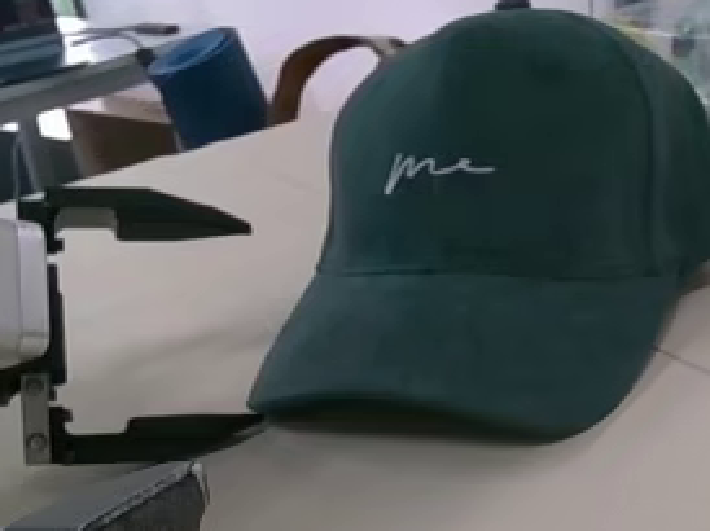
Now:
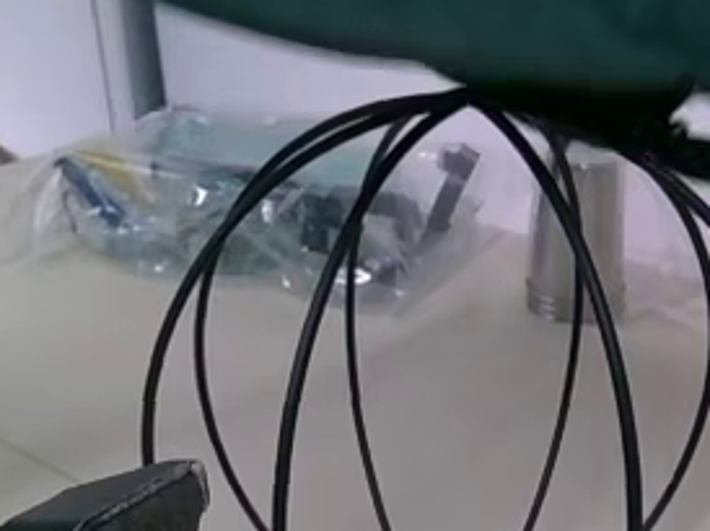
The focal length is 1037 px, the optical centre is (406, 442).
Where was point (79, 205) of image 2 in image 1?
hidden
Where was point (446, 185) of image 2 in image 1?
out of view
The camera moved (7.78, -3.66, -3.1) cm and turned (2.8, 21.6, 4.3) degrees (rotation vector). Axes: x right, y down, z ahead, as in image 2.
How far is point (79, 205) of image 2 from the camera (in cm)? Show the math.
Match in image 1: hidden, so can't triangulate
Depth ≈ 67.8 cm
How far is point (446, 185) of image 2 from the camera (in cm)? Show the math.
Match in image 1: out of view, so can't triangulate
Depth ≈ 66.3 cm
